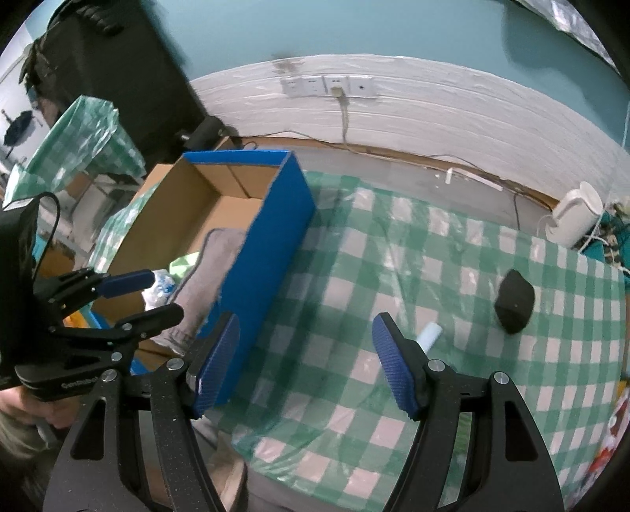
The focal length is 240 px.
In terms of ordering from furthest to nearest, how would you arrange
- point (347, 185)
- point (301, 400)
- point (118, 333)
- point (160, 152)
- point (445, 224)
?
point (160, 152) > point (347, 185) > point (445, 224) > point (301, 400) > point (118, 333)

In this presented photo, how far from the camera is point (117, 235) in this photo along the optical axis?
1.561ft

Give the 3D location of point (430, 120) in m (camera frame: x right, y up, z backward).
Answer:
(0.412, 0.438, -0.627)

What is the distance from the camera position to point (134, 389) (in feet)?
0.201

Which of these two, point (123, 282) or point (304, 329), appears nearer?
point (123, 282)

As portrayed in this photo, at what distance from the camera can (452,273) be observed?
10.52 inches

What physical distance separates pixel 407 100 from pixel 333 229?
0.609 meters

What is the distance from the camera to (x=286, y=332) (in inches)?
10.99

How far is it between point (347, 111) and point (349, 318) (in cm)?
76.9

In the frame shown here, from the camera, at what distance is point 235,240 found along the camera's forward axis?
34.2cm

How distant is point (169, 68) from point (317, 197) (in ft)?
3.355

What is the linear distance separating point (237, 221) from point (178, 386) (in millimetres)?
353

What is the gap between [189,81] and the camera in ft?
2.743

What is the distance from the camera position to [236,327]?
0.110 metres

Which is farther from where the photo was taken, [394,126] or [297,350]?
[394,126]

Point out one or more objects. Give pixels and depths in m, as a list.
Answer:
- green-and-white checked tabletop (394,276): 0.282 m

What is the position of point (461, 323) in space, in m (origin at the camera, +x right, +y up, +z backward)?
(0.190, -0.084, -0.242)

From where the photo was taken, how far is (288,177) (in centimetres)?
26.8
